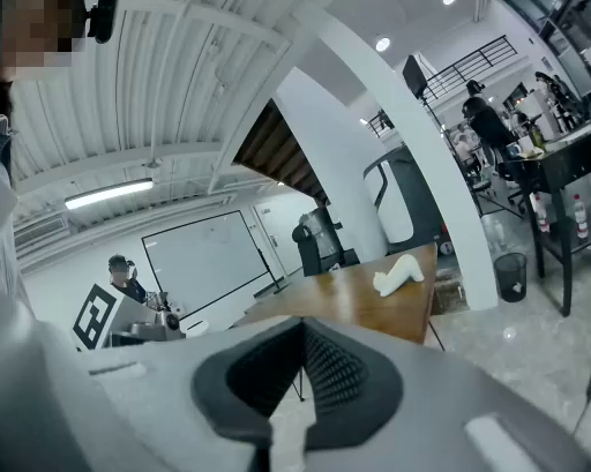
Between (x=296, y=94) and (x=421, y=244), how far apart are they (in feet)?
7.582

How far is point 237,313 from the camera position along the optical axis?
10.022ft

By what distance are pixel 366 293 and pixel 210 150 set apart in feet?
8.545

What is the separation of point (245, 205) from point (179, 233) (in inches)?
95.44

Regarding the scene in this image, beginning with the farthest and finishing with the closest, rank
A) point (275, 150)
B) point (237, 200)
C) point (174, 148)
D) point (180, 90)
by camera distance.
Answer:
point (237, 200) > point (275, 150) > point (174, 148) > point (180, 90)

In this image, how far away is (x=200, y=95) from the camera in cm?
146.6

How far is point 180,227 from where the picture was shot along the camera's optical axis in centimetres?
172.9

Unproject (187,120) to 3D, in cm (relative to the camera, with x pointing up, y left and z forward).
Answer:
(138.5, 132.6, 170.0)

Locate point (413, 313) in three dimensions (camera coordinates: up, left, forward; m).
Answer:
(-0.183, -0.274, 0.340)

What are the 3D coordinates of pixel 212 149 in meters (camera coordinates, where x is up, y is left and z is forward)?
(1.232, 1.195, 2.227)

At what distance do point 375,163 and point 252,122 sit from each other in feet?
5.259

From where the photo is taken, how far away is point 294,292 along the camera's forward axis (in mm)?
1038

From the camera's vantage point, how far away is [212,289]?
1.748 meters

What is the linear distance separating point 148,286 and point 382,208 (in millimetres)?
3677

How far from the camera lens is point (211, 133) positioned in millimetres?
2091

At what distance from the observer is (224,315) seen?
2.928 metres

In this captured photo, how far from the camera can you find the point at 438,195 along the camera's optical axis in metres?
0.846

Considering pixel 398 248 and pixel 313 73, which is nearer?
pixel 398 248

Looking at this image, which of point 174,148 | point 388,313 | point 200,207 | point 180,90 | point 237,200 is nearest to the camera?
point 388,313

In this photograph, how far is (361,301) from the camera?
53.3 cm

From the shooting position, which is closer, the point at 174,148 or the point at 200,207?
the point at 174,148

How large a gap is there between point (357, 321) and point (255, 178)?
3.635 meters

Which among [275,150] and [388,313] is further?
[275,150]
